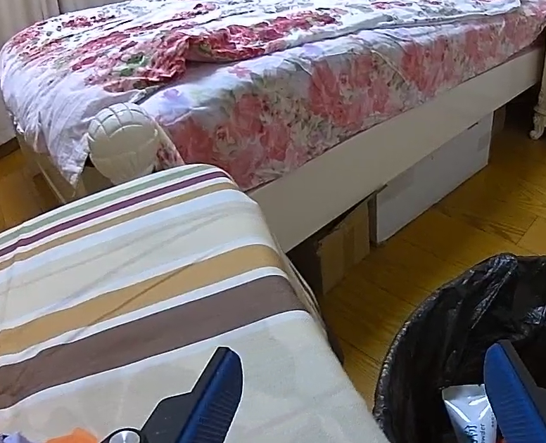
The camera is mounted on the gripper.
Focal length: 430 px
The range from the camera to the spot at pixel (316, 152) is 78.5 cm.
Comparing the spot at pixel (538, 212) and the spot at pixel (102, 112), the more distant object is the spot at pixel (538, 212).
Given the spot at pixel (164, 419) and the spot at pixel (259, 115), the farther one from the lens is the spot at pixel (259, 115).
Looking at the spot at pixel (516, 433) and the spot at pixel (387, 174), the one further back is the spot at pixel (387, 174).
